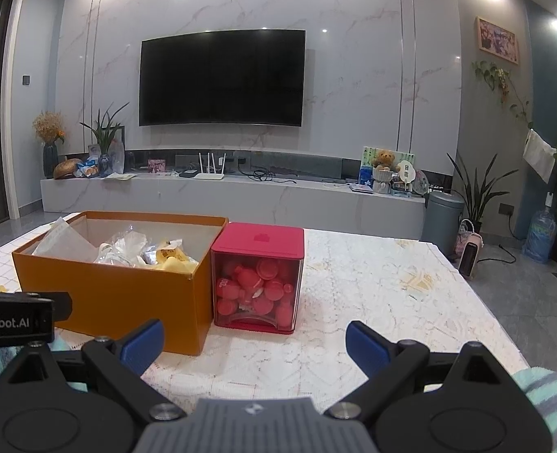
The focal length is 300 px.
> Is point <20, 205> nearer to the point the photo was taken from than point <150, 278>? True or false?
false
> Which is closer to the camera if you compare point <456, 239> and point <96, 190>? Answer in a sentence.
Point <456, 239> is closer.
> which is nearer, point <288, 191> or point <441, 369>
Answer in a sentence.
Point <441, 369> is the nearer one.
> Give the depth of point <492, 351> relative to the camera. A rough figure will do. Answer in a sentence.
That's 0.4 m.
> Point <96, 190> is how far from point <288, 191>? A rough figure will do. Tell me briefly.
About 1.5 m, straight-line.
